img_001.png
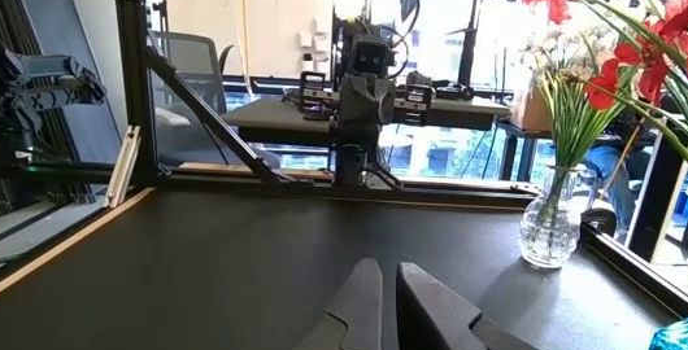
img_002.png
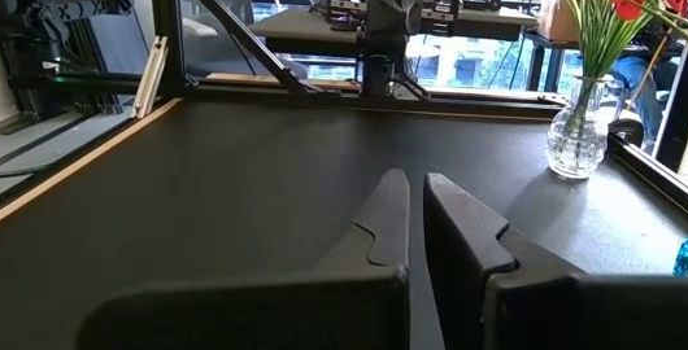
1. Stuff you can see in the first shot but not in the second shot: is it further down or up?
up
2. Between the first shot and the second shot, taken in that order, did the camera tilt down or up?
down
